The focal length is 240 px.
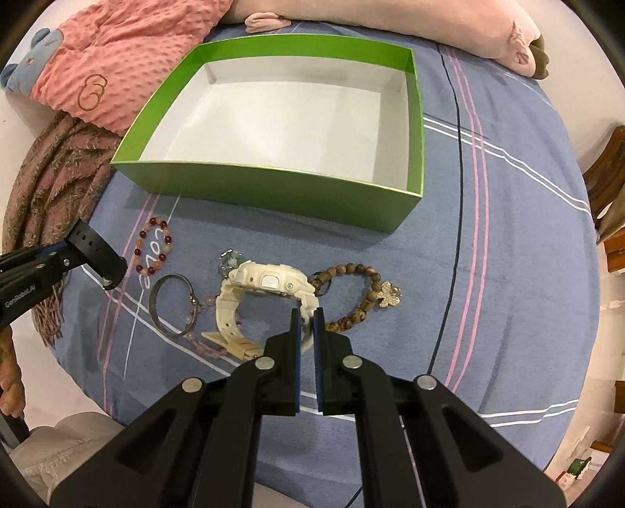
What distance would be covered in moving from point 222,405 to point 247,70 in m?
0.361

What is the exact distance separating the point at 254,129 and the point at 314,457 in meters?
0.344

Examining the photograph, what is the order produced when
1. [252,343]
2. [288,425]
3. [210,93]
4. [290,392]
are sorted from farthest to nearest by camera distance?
[210,93]
[288,425]
[252,343]
[290,392]

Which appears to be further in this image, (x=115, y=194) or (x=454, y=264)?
(x=115, y=194)

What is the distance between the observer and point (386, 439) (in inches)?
1.76

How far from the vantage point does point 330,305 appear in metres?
0.196

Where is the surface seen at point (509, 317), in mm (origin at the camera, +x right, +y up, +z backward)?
(206, -64, -177)

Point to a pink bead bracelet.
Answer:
(203,313)

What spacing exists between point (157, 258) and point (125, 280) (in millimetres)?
56

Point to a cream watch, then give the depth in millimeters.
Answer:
[266,288], 125 millimeters

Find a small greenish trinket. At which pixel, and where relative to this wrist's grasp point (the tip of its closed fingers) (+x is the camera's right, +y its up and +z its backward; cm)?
[231,259], offset (-6.9, 3.3, -7.7)

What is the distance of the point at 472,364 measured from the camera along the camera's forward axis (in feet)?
0.562

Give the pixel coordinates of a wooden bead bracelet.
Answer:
(351, 296)

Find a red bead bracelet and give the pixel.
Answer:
[152,250]

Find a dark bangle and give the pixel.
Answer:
(172, 305)

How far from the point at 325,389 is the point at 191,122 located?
0.328 metres

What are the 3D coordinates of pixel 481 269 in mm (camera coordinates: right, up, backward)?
(169, -14, -192)

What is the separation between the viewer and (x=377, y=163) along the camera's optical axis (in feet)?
0.724

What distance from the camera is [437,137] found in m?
0.228

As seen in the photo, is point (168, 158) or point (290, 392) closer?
point (290, 392)

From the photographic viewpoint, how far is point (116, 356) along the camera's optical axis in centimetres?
19.4

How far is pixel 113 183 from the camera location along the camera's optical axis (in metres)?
0.248

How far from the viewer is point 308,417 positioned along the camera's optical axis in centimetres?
17.3
